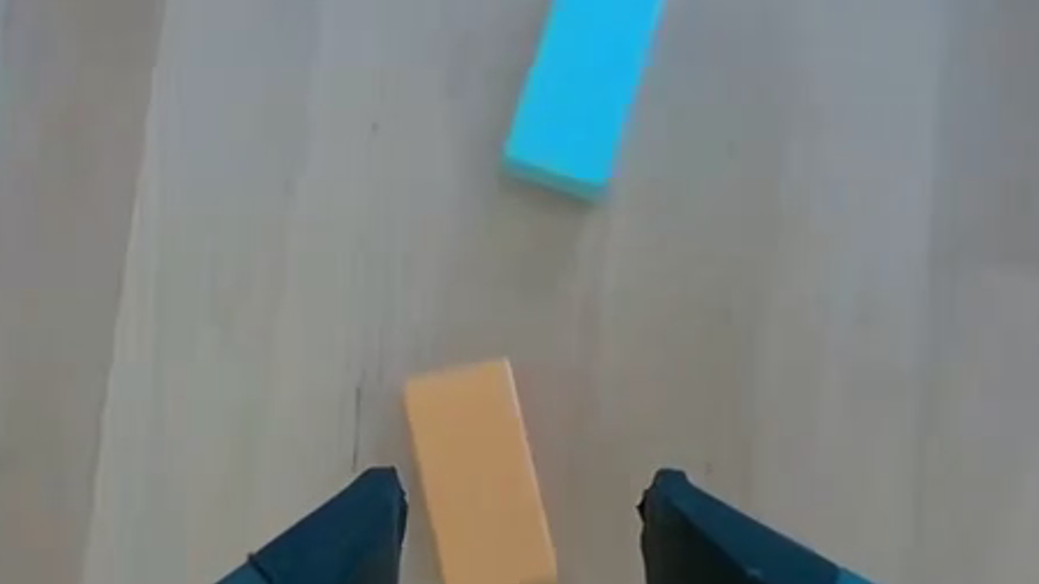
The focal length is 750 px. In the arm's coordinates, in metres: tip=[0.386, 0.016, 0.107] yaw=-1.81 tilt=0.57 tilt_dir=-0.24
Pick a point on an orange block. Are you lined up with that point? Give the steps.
Orange block: pixel (476, 481)
Spot straight below the gripper: (492, 527)
Error right in the image ≈ -0.004 m
Error up in the image ≈ 0.013 m
Image right, in the arm's axes = (cos(yaw), sin(yaw)) = (cos(-1.81), sin(-1.81)) = (-0.237, -0.972)
Image up, in the arm's axes = (-sin(yaw), cos(yaw)) = (0.972, -0.237)
Move = error right · image right + error up · image up = -0.004 · (-0.237, -0.972) + 0.013 · (0.972, -0.237) = (0.014, 0.001) m
Target = tip + move = (0.386, 0.016) + (0.014, 0.001) = (0.400, 0.017) m
Distance to move = √(0.014² + 0.001²) = 0.014 m
Lined up (within 0.02 m)? 0.014 < 0.02, so yes
